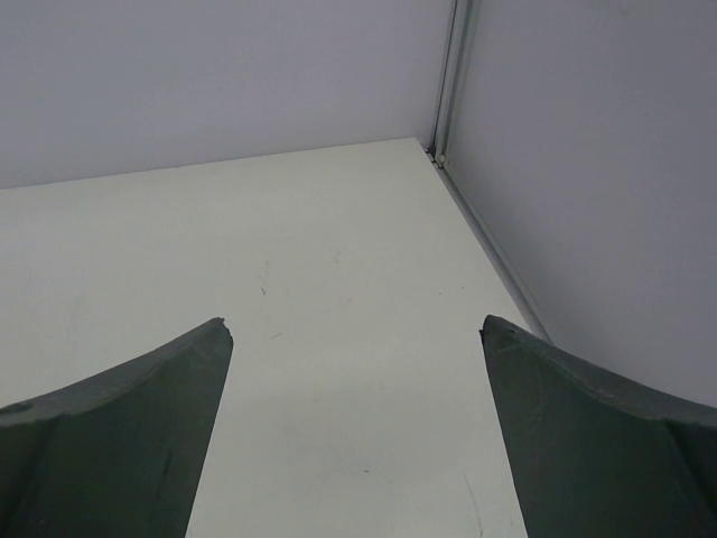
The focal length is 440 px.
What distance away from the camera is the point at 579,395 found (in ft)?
0.27

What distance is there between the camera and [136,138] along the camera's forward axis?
65.7cm

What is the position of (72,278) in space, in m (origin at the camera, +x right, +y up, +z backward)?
(-0.357, -0.004, -0.537)

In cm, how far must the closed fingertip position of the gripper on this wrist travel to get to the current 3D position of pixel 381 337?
34.0

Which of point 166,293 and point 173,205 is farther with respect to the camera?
point 173,205

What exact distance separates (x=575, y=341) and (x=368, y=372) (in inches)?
10.40

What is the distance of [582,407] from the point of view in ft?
0.27

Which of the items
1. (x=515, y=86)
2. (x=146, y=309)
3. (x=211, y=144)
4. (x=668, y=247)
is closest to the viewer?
(x=668, y=247)

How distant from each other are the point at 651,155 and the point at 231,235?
0.48 metres

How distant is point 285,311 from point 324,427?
0.486ft

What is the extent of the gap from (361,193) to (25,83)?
0.47 metres

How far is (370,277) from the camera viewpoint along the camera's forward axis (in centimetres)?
54.5

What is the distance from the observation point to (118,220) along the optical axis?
2.000ft

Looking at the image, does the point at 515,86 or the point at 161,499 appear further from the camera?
the point at 515,86

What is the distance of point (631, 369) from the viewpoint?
17.68 inches

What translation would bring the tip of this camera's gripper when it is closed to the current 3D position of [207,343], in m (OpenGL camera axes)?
(-0.043, -0.003, 0.022)

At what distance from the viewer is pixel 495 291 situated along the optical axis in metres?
0.53

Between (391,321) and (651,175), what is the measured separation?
0.947ft

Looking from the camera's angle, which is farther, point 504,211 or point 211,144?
point 211,144

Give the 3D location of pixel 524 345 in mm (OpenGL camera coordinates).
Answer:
(43, -18, -112)

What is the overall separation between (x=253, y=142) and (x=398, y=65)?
26.0cm

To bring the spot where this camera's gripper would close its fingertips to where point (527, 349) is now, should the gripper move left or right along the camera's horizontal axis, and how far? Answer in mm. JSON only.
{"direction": "right", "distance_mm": 44}

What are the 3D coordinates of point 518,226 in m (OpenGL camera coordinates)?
(0.220, 0.067, -0.605)

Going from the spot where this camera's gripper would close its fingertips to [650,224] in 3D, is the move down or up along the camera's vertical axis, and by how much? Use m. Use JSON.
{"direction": "up", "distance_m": 0.064}

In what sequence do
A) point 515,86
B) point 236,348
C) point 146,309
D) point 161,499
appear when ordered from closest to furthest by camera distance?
point 161,499
point 236,348
point 146,309
point 515,86

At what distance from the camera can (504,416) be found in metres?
0.13

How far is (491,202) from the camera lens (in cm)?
66.5
